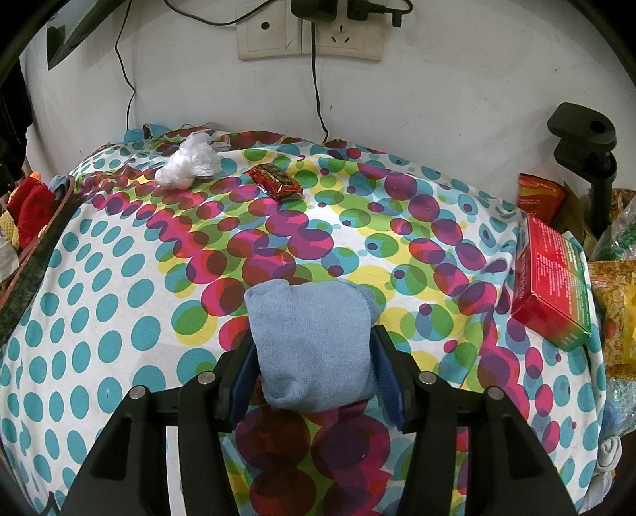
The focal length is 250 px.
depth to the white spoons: Not in frame
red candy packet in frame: Yes
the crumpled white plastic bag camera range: 20 centimeters
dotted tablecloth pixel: (119, 278)
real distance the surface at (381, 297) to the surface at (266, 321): 8 centimeters
